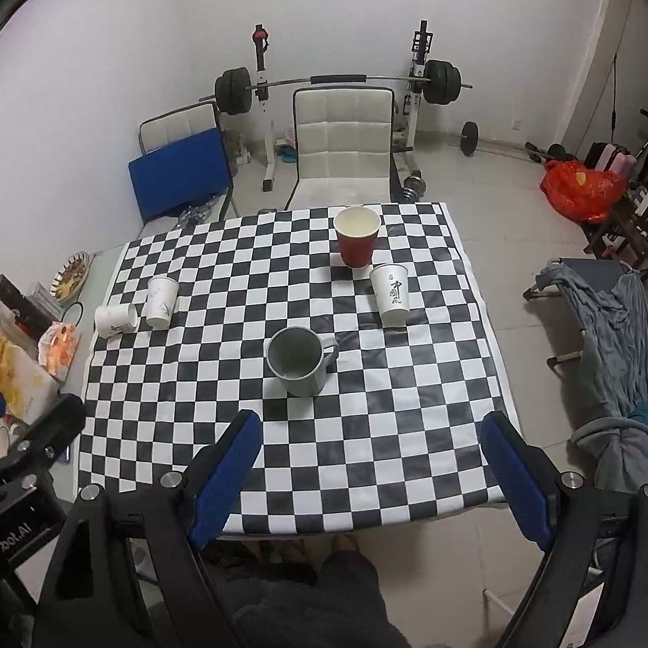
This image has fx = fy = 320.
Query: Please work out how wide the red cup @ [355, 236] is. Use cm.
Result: Somewhere near 8 cm.
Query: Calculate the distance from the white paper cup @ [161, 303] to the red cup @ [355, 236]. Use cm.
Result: The distance is about 43 cm.
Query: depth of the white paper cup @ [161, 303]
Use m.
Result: Around 0.56 m.
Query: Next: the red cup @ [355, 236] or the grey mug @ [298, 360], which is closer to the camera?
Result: It looks like the grey mug is nearer.
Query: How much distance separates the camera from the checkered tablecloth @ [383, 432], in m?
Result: The camera is 0.52 m from the checkered tablecloth @ [383, 432].
